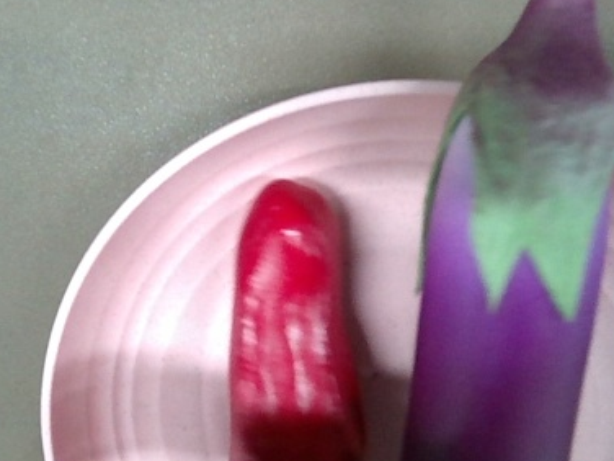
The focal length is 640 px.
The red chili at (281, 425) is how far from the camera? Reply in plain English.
I'd say 15.0 cm.
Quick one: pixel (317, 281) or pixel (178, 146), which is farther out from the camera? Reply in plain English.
Pixel (178, 146), it's more distant.
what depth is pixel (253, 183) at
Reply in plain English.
Somewhere near 16.6 cm.
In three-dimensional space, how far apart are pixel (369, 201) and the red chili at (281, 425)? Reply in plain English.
~6.2 cm
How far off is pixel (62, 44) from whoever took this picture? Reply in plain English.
17.9 cm.
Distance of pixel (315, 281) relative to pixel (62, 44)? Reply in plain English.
Around 10.0 cm, point to point.
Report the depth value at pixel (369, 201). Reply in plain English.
16.8 cm.
